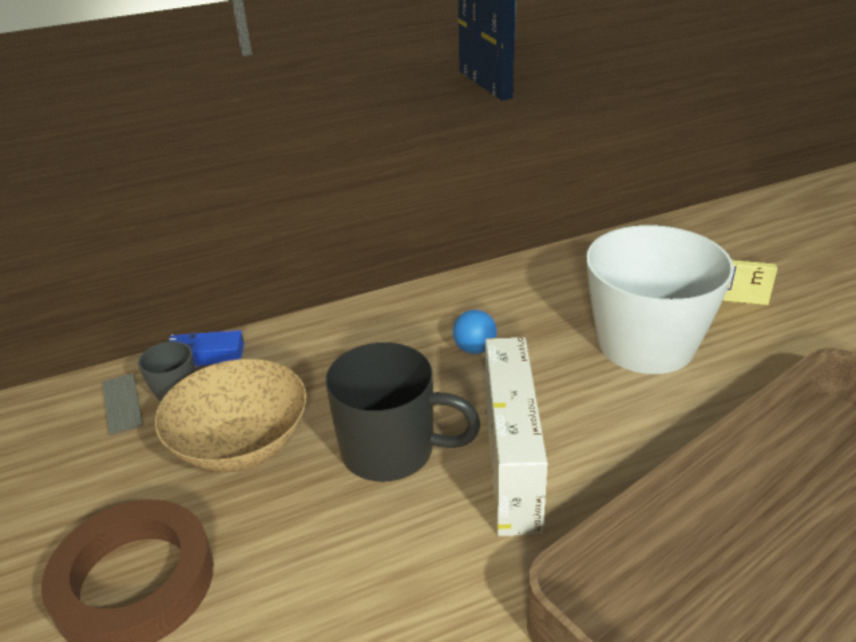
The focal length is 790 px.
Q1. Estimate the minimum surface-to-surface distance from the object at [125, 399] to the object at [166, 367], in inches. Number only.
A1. 0.6

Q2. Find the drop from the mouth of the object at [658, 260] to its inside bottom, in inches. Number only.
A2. 3.5

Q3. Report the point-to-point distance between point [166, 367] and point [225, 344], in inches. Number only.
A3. 2.3

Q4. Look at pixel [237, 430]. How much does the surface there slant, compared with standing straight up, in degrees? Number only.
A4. 90

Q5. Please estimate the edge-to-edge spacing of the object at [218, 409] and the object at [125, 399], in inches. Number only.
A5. 1.9

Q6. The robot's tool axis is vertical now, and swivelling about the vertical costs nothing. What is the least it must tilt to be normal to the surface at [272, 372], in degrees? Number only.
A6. 68

